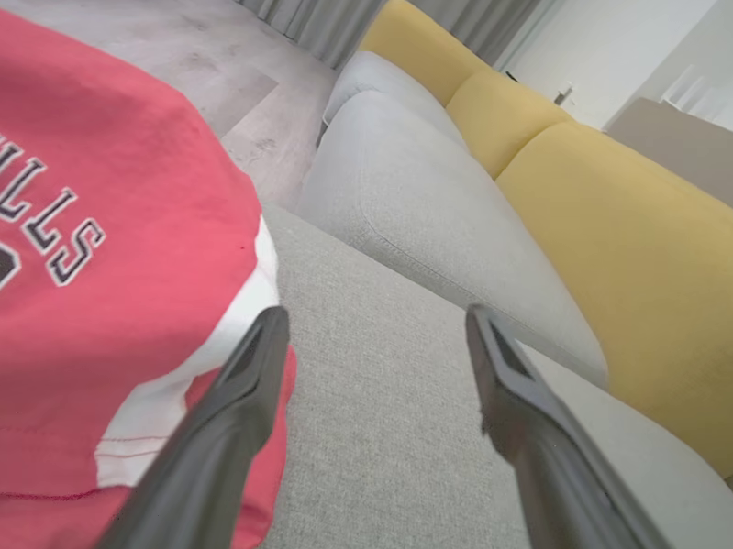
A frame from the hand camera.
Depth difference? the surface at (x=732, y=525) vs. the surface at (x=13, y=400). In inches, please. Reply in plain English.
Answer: The range offset of the surface at (x=732, y=525) beyond the surface at (x=13, y=400) is 14.5 inches.
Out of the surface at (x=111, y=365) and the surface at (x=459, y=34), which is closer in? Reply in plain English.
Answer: Between the surface at (x=111, y=365) and the surface at (x=459, y=34), the lens is nearest to the surface at (x=111, y=365).
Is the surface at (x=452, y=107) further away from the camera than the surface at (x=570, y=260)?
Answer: Yes.
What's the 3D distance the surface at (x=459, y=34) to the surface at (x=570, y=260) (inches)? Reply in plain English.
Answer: The surface at (x=570, y=260) lies at a distance from the surface at (x=459, y=34) of about 110.3 inches.
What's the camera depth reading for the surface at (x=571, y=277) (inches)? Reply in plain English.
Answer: Relative to the camera, the surface at (x=571, y=277) sits at a depth of 41.0 inches.
